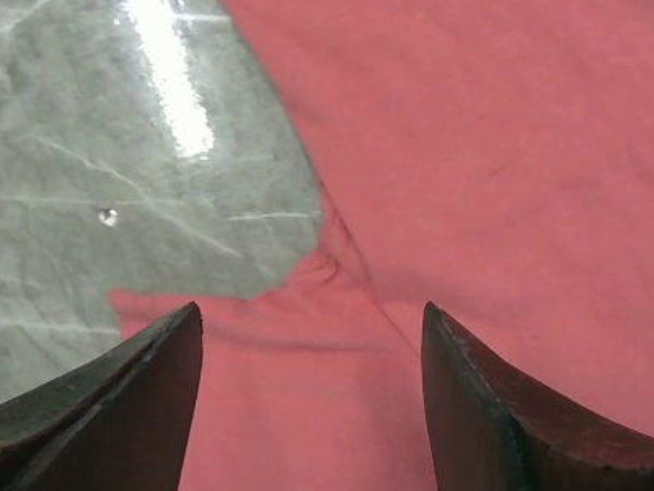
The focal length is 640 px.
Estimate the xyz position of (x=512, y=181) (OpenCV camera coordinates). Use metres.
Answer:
(0.068, -0.023, 0.235)

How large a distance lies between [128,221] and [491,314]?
0.477ft

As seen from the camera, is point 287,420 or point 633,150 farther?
point 287,420

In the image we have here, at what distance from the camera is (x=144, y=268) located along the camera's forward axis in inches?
10.03

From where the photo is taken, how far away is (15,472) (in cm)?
6.4

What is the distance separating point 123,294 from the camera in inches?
10.05

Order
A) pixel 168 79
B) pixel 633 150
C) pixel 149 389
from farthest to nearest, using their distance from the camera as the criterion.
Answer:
pixel 168 79 → pixel 633 150 → pixel 149 389

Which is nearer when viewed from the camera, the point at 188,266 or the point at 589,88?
the point at 589,88

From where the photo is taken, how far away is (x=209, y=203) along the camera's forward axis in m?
0.25

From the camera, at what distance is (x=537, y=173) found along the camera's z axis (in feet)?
0.77

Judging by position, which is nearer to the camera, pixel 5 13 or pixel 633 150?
pixel 633 150

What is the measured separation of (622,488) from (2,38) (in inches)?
10.97

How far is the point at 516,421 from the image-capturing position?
0.08 m

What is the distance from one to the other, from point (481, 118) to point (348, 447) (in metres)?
0.14

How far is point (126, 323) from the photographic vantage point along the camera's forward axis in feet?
0.83

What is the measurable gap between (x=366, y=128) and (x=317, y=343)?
0.275 feet

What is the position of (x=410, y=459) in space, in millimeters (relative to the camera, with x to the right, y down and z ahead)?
(32, 82, 247)

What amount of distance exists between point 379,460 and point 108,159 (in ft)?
0.52

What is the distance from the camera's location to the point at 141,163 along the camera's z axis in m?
0.25

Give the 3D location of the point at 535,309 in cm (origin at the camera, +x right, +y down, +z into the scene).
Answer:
(7.7, 2.4, 23.7)

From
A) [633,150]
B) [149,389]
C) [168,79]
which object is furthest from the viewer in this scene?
[168,79]

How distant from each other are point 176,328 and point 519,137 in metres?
0.16

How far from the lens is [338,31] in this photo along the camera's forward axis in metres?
0.24
